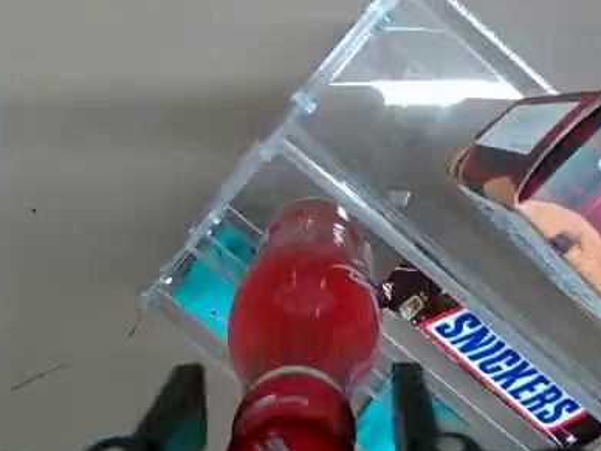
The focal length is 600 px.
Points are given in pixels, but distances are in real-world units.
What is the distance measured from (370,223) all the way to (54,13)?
0.257m

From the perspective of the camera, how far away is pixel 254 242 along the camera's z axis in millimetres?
379

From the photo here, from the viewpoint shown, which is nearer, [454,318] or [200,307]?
[454,318]

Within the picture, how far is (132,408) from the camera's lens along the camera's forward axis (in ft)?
1.373

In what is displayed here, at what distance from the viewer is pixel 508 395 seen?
303 millimetres

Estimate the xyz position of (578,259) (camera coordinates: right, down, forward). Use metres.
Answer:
(0.069, 0.009, 0.146)

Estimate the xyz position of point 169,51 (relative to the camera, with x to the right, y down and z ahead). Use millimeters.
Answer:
(-80, -107, 366)

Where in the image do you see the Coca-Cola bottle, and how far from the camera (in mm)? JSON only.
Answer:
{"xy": [302, 327], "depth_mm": 167}

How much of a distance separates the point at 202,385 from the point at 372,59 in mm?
129

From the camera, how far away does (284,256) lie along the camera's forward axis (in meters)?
0.202

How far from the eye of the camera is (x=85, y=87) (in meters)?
0.372

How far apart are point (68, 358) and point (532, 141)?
34.9cm

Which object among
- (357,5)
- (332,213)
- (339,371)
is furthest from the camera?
(357,5)

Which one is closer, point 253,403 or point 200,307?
point 253,403

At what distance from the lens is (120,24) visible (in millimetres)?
363

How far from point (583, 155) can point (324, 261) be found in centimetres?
8.6

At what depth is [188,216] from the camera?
1.273 feet

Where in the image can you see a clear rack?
(411, 33)

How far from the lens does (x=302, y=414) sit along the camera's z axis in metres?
0.129
